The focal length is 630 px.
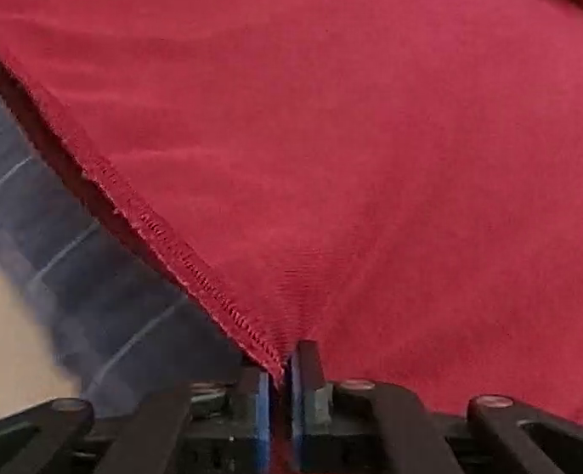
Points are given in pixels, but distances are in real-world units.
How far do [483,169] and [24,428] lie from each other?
23.7cm

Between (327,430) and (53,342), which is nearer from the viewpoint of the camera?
(327,430)

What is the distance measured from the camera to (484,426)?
8.5cm

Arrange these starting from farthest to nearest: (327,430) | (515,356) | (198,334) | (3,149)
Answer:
1. (3,149)
2. (198,334)
3. (515,356)
4. (327,430)

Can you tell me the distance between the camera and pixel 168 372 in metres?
0.282

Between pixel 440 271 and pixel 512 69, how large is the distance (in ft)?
0.403

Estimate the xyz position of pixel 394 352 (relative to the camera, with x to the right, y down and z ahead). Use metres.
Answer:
(0.038, 0.043, 0.228)

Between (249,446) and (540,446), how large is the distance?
4.4 cm

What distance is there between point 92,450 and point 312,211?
0.600ft

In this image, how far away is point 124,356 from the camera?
288 mm

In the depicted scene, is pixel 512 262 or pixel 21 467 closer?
pixel 21 467

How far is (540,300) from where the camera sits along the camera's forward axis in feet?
0.799

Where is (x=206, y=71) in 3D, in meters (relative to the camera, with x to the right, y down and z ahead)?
(-0.041, -0.079, 0.293)

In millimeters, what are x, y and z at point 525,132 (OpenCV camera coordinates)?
(111, -48, 283)

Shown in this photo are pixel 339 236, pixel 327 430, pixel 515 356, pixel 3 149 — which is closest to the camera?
pixel 327 430

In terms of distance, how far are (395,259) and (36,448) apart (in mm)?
196

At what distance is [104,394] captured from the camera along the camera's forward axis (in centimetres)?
28.2

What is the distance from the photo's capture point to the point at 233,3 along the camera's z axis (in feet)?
1.026

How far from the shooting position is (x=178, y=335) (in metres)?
0.288

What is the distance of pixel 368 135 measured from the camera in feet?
0.920

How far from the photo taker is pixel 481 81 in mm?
298

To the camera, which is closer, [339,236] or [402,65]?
[339,236]

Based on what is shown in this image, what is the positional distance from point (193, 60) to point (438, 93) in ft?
0.392
